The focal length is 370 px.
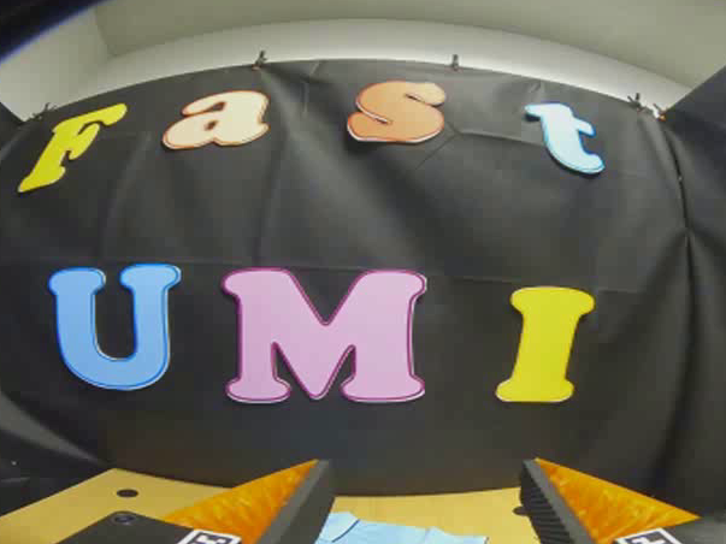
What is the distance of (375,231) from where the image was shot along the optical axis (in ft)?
2.099

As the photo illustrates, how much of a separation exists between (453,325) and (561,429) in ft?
1.250

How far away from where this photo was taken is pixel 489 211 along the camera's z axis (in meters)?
0.639

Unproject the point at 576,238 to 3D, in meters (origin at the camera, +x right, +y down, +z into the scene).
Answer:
(0.416, -0.092, 0.637)

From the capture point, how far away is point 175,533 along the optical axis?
0.059 meters

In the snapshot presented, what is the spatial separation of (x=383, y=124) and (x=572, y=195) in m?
0.407

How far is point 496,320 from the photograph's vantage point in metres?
0.638

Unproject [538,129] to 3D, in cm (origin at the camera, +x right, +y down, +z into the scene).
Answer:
(34.3, -36.3, 64.3)

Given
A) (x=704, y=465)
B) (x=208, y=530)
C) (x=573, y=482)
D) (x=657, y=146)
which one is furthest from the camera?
(x=657, y=146)

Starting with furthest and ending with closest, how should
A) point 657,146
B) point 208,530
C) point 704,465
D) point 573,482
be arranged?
point 657,146
point 704,465
point 573,482
point 208,530

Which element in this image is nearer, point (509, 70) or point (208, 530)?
point (208, 530)

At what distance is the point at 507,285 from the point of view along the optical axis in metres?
0.638

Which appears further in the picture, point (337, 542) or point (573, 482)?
point (337, 542)

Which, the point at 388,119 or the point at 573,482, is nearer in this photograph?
the point at 573,482

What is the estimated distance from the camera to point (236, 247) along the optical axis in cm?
63.7

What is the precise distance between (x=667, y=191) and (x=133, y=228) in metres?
1.204

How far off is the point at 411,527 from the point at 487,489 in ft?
0.741

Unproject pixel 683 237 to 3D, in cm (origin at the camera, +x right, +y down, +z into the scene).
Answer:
(71.9, -13.9, 58.6)

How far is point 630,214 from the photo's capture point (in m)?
0.634

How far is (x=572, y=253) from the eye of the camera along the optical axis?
0.637 meters

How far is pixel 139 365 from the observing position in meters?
0.641

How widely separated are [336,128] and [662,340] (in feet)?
2.786

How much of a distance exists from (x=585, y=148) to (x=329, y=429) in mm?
856
